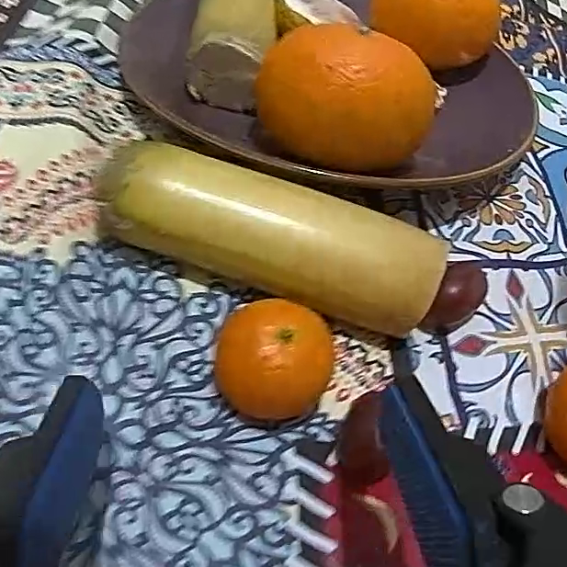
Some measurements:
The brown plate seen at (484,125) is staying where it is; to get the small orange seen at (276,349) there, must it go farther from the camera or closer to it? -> Farther
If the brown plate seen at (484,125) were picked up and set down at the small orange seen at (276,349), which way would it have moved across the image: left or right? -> Left
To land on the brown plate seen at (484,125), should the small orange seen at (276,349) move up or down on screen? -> Up
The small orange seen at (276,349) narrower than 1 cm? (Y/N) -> N
